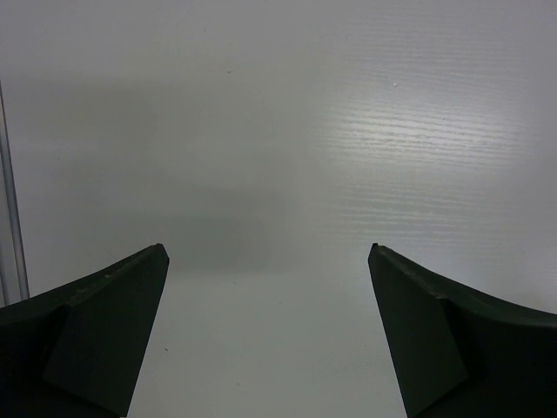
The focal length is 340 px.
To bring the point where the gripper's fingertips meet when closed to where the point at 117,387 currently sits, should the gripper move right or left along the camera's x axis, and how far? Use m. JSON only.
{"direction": "left", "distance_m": 0.044}

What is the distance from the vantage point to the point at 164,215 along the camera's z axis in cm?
26.0

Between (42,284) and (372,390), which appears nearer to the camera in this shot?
(42,284)

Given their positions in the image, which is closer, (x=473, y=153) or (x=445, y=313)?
(x=445, y=313)

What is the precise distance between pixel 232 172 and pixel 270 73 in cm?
7.5

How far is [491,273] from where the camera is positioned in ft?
0.911

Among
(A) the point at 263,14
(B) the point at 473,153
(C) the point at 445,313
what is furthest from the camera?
(B) the point at 473,153

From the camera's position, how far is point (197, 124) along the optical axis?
9.66 inches

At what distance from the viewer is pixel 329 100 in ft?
0.798

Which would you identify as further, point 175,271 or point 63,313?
point 175,271

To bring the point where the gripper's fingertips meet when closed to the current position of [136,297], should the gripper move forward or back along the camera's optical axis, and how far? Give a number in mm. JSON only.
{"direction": "back", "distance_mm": 31}

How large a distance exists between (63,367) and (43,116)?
227 millimetres

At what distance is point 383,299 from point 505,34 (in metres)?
0.222

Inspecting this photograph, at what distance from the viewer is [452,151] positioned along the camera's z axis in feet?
0.832

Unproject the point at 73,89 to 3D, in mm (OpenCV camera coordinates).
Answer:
(-147, -85, 238)

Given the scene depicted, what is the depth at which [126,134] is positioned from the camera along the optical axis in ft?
0.806

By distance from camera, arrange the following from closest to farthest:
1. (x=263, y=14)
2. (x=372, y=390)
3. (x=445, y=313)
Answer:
(x=445, y=313), (x=263, y=14), (x=372, y=390)

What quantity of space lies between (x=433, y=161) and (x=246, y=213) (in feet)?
0.481

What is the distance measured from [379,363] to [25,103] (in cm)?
34.4

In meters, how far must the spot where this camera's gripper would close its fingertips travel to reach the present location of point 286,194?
0.114

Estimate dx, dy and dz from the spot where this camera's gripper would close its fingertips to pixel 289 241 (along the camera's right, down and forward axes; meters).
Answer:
(0.013, 0.007, 0.118)

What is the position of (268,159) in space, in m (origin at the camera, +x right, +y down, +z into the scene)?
(-0.010, -0.037, 0.252)

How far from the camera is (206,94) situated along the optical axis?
0.241 m

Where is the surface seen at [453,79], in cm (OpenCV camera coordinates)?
(12.3, -9.3, 24.2)

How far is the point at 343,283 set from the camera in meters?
0.277

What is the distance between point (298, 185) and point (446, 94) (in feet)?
0.411

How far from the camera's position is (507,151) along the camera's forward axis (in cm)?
25.4
